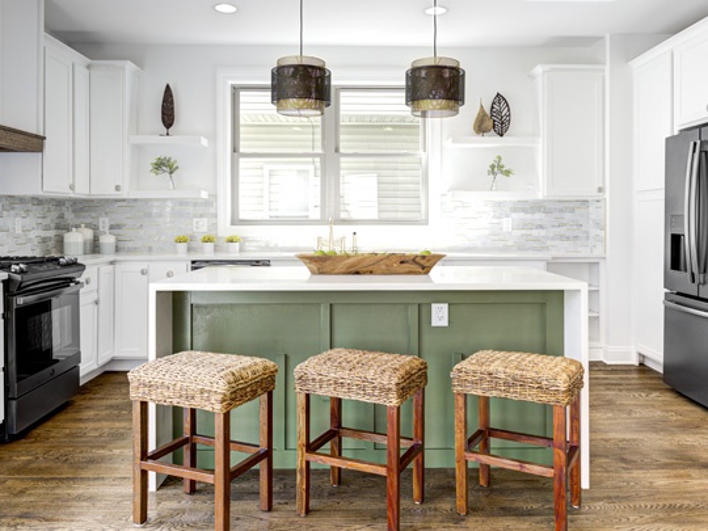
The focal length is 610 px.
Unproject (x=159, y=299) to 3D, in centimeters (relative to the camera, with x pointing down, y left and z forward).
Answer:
(14, 83, 271)

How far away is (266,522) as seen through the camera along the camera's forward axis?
2443mm

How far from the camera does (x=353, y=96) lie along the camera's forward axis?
527 centimetres

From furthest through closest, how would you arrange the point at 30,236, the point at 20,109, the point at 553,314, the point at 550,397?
the point at 30,236
the point at 20,109
the point at 553,314
the point at 550,397

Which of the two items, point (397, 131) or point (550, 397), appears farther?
point (397, 131)

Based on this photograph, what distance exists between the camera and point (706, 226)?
3.48m

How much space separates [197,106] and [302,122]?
0.89m

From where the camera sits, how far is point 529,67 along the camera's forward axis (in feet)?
16.7

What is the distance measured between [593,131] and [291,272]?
311cm

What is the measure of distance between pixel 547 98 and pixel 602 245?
127 centimetres

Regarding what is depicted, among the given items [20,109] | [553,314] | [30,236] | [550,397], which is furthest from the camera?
[30,236]

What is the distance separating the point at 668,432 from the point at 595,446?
497mm

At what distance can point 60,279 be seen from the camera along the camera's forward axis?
376cm

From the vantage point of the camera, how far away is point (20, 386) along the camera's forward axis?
3400 millimetres

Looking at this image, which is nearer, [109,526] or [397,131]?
[109,526]

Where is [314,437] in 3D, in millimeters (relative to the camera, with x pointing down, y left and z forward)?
(752, 170, 2810)

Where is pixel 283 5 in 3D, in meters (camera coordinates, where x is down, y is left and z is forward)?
(-1.78, 0.48, 4.10)

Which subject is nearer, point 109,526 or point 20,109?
point 109,526

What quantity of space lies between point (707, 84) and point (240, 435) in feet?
11.0

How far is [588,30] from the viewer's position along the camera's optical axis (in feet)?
14.9

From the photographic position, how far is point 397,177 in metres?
5.32

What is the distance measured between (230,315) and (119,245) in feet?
9.41

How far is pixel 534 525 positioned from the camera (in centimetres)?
235
